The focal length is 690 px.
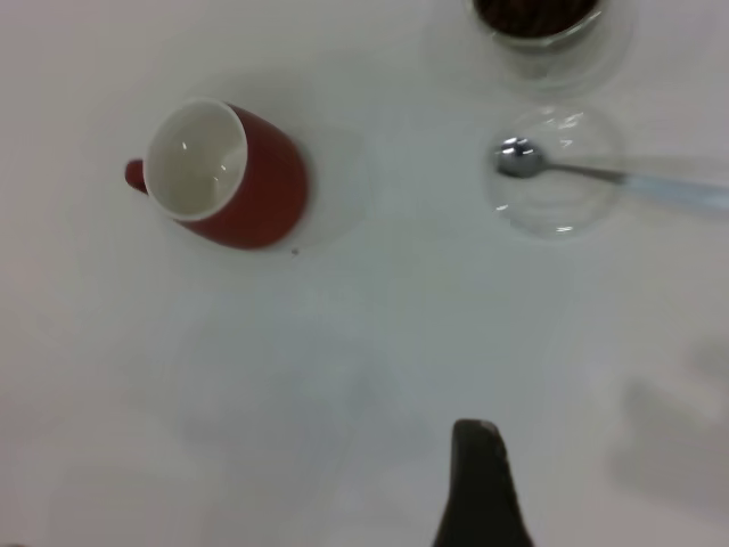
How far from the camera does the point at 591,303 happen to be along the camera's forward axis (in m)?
0.435

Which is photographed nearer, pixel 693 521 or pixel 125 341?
pixel 693 521

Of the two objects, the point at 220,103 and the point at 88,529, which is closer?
the point at 220,103

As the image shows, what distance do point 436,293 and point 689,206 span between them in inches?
6.47

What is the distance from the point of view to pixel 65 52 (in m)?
0.634

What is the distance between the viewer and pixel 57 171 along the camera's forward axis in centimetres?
61.3

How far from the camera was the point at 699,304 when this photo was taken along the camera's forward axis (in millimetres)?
414

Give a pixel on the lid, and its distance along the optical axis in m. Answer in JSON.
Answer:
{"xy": [558, 177], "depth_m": 0.456}

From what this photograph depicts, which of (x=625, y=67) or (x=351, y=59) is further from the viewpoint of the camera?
(x=351, y=59)

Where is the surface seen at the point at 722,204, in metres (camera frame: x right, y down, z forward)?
(0.219, -0.045, 0.420)

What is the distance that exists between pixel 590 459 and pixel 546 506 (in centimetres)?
3.9

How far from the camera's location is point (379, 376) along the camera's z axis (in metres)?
0.476

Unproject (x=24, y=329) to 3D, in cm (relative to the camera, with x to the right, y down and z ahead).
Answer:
(-28.5, 4.3, 59.8)

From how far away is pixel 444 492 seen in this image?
0.448 m

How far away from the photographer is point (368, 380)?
0.479m

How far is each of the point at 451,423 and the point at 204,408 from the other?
190mm

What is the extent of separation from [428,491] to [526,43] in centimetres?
28.5

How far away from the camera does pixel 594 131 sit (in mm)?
455
